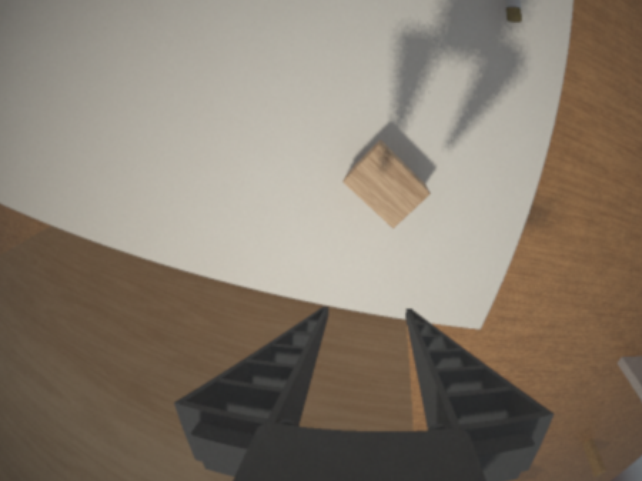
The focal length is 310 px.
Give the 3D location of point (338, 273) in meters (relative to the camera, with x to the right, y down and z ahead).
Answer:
(0.020, 0.038, 0.350)

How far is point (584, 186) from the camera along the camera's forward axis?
0.843 m

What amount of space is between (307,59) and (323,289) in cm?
25.4

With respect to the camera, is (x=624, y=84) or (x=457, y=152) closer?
(x=457, y=152)

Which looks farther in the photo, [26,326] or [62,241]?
[62,241]

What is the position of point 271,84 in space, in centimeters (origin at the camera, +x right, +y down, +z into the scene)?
(-5.3, -15.4, 27.7)

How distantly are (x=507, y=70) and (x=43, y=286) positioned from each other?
4.185ft

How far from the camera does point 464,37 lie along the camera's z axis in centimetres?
22.1

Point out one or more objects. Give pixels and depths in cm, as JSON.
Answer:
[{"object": "block", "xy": [387, 184], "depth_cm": 26.0}]

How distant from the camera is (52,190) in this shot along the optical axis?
15.83 inches

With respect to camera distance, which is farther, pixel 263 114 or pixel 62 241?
pixel 62 241

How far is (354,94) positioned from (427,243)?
0.563 ft

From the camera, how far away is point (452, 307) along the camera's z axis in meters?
0.342

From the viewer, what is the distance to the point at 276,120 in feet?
0.956

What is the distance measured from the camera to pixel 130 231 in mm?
391

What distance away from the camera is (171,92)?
297 mm

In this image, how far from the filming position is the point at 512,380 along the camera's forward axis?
1290 millimetres

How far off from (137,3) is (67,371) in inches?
29.64
